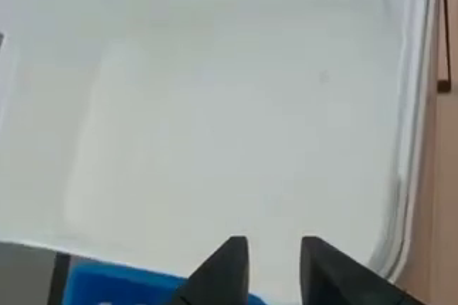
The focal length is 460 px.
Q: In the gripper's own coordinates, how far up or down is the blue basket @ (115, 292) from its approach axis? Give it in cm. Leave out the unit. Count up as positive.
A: -6.5
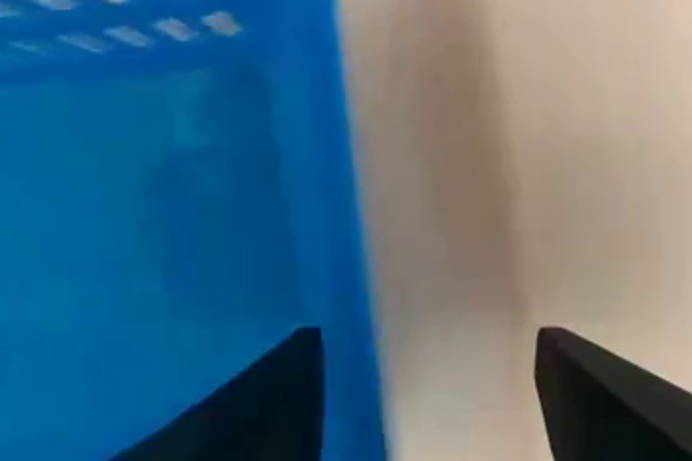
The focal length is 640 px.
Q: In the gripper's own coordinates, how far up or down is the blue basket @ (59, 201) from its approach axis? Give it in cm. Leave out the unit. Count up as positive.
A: 2.1
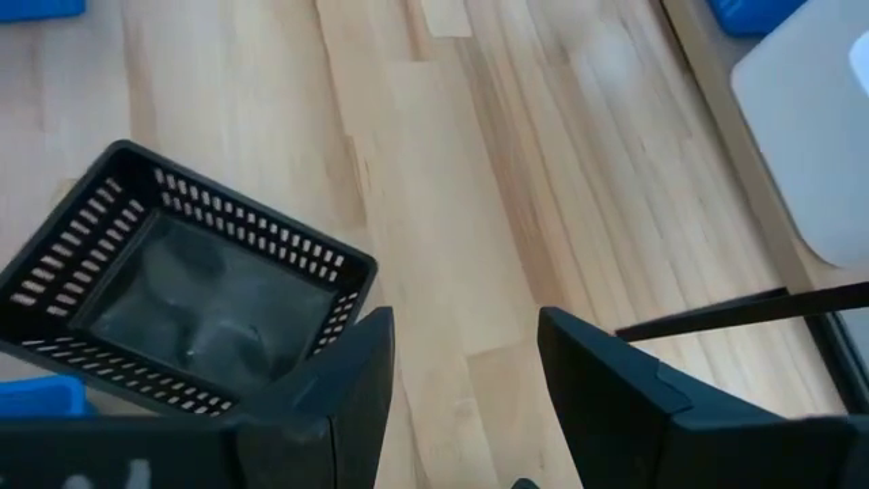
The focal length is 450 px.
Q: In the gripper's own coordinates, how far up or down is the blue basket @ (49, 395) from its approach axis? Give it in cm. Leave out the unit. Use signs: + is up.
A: -7.3
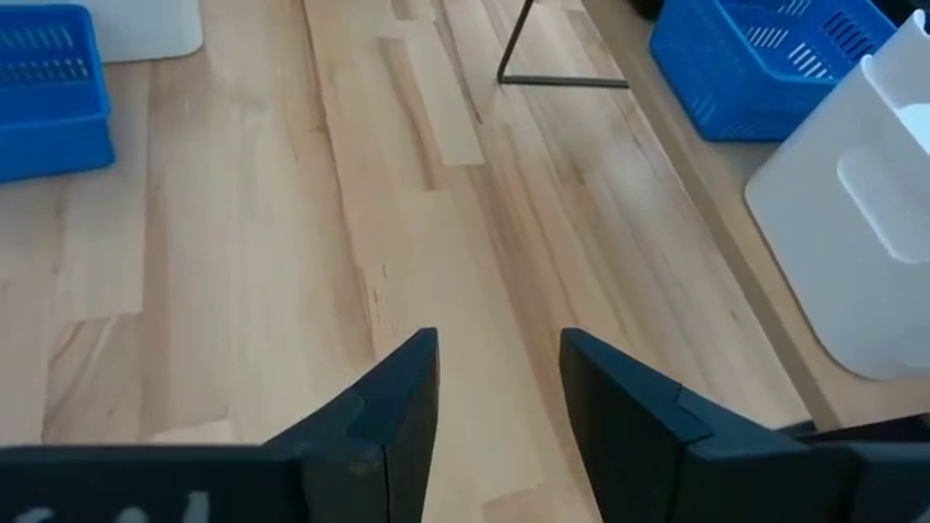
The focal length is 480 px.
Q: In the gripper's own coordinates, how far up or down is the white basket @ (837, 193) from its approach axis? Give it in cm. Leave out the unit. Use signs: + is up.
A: 1.3
